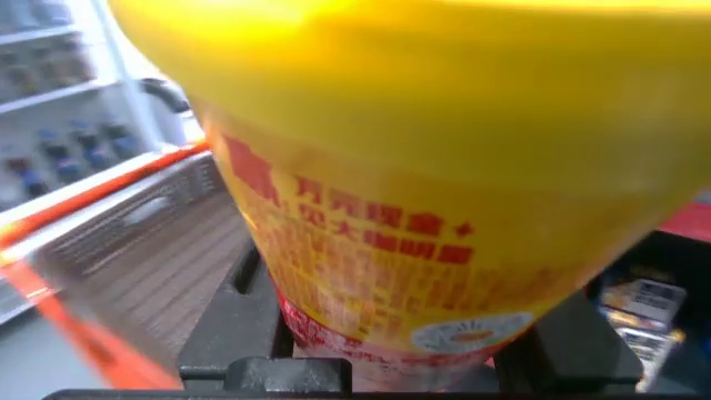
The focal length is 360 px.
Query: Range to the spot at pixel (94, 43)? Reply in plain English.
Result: The depth is 55.0 in.
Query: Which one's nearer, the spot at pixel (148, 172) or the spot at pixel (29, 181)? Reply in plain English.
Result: The spot at pixel (148, 172), by the look of it.
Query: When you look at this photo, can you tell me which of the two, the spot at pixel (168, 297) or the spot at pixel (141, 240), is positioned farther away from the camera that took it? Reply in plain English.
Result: The spot at pixel (141, 240) is further away.
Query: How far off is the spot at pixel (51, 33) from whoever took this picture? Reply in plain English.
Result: The depth is 51.3 in.
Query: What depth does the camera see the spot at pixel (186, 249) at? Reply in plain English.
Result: I'd say 23.6 in.
